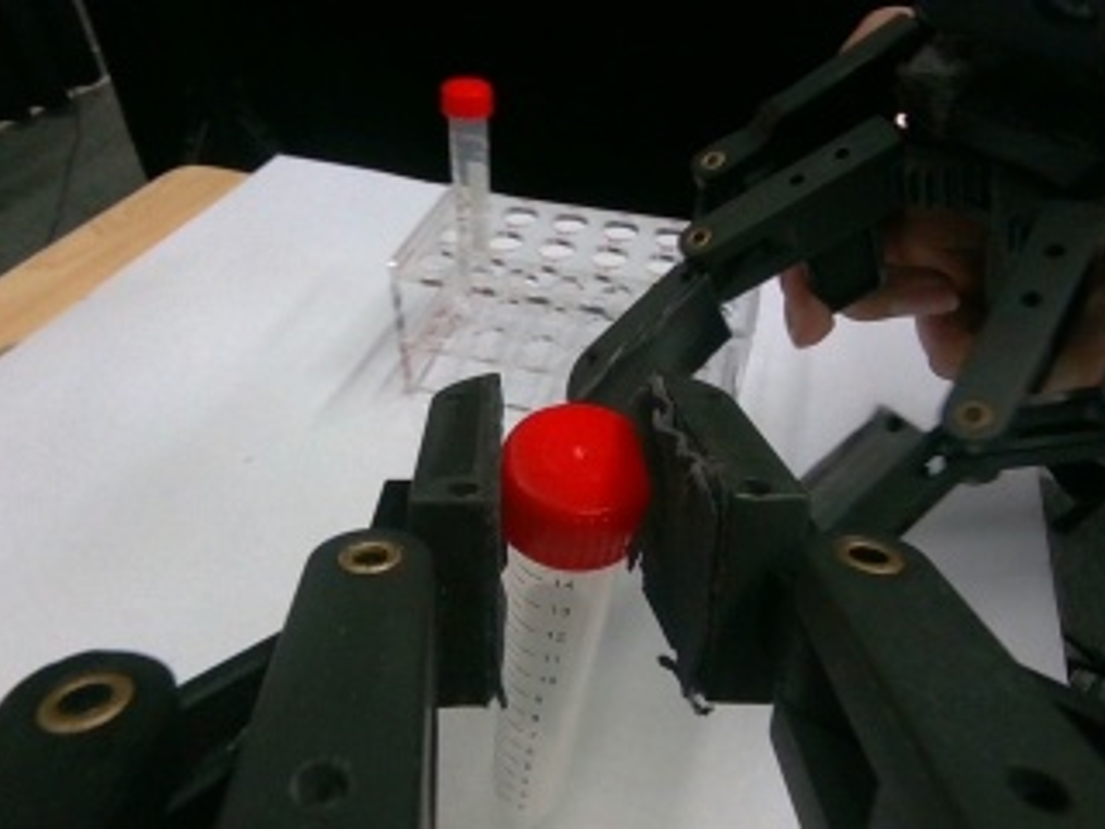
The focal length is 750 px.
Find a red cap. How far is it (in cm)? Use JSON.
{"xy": [578, 488], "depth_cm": 8.8}
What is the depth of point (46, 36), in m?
2.06
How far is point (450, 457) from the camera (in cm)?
8.3
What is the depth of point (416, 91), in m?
1.06
